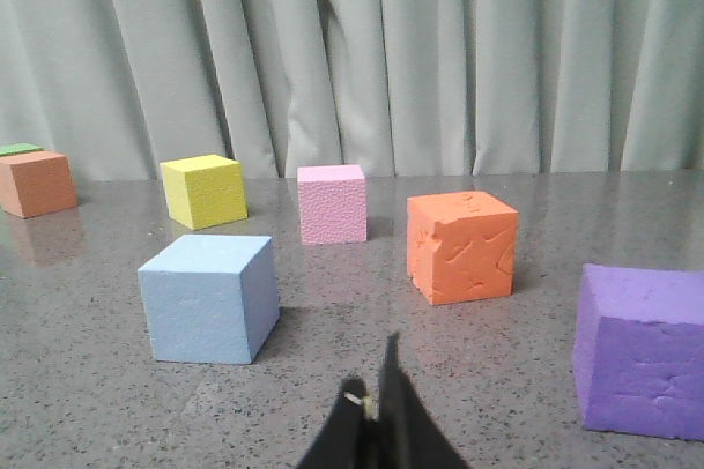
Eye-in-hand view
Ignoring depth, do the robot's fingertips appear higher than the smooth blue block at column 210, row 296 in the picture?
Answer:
No.
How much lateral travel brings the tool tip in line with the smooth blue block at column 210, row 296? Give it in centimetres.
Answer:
Maybe 9.1 cm to the left.
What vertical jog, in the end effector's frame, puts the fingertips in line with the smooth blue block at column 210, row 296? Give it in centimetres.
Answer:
It's 5.7 cm down in the gripper's frame.
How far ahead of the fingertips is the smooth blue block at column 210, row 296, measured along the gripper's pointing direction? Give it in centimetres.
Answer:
19.3 cm in the pointing direction.
